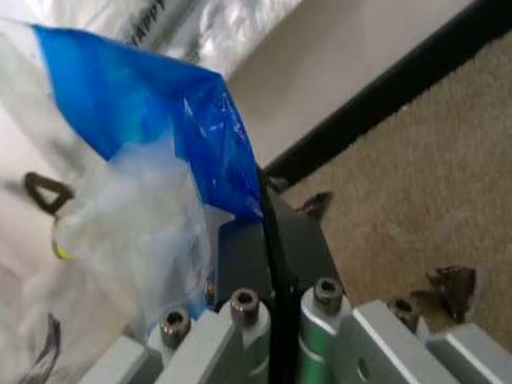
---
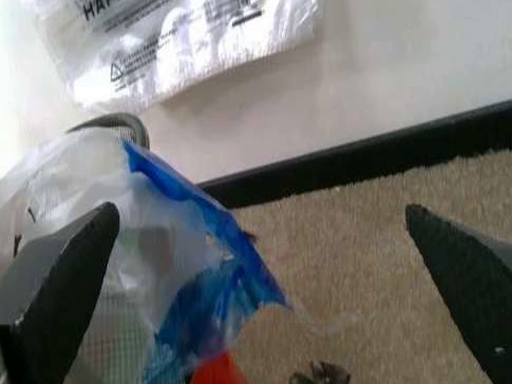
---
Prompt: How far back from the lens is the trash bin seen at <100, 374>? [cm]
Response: Approx. 15.7 cm

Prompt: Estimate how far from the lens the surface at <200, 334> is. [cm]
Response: Approx. 20.6 cm

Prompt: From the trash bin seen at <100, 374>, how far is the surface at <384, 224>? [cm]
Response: Approx. 37.9 cm

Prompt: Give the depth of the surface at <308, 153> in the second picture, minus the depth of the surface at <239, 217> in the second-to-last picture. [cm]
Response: 38.0 cm

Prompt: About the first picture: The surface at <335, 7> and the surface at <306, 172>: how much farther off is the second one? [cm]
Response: Approx. 13.3 cm

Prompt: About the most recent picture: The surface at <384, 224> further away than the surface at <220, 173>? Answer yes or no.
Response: No

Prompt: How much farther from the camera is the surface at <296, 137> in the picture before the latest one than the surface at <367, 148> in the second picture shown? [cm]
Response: 8.1 cm

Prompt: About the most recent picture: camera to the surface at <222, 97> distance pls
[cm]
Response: Approx. 49.2 cm

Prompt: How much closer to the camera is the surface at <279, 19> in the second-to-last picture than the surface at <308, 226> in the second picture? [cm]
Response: 9.4 cm

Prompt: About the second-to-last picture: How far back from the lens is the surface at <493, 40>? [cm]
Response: Approx. 44.5 cm

